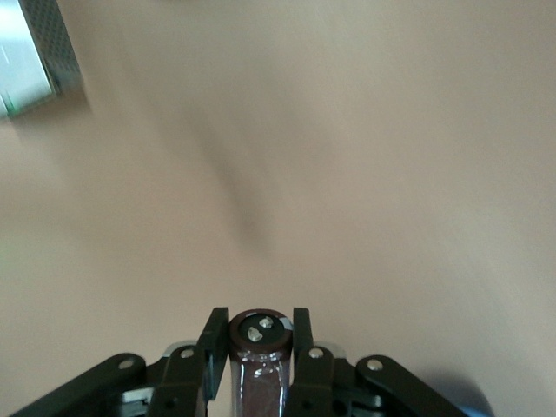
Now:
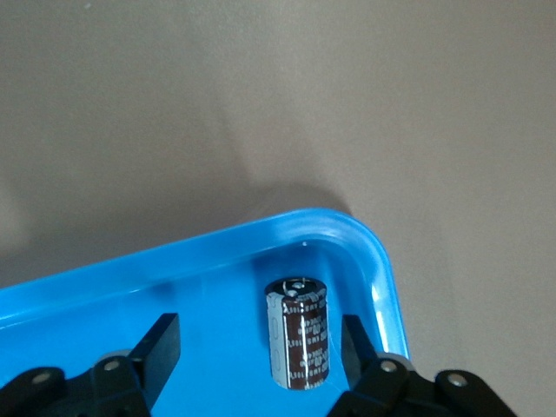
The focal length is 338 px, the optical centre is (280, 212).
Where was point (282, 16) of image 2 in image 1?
[424, 291]
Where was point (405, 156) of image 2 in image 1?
[520, 364]
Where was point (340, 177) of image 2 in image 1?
[473, 376]
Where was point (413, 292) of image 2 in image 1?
out of view
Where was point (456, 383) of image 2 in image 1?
on the gripper
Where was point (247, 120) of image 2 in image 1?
[408, 345]
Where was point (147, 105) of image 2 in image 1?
[349, 339]
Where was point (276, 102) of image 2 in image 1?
[425, 336]
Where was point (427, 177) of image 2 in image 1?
[541, 377]
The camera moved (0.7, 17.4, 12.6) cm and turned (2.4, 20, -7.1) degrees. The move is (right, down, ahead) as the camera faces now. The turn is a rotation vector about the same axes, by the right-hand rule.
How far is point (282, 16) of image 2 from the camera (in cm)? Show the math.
Same point in image 1: (424, 291)
Lens distortion: small
Without the rotation = (424, 291) rotated by (-2.4, -20, 7.1) degrees = (289, 309)
Shift in y = 309 - 16 = 293 px
Pixels from centre = 309 - 212 = 97 px
Depth = (focal length · move down - pixels from centre · move ahead) / shift = (338 · 17.4 - 97 · 12.6) / 293 = (5881.2 - 1222.2) / 293 = 4659 / 293 = 15.9 cm
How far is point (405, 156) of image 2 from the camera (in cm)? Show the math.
Same point in image 1: (520, 364)
Lens distortion: small
Without the rotation = (520, 364) rotated by (-2.4, -20, 7.1) degrees = (358, 375)
Shift in y = 375 - 156 = 219 px
Pixels from centre = 375 - 212 = 163 px
Depth = (focal length · move down - pixels from centre · move ahead) / shift = (338 · 17.4 - 163 · 12.6) / 219 = (5881.2 - 2053.8) / 219 = 3827.4 / 219 = 17.5 cm
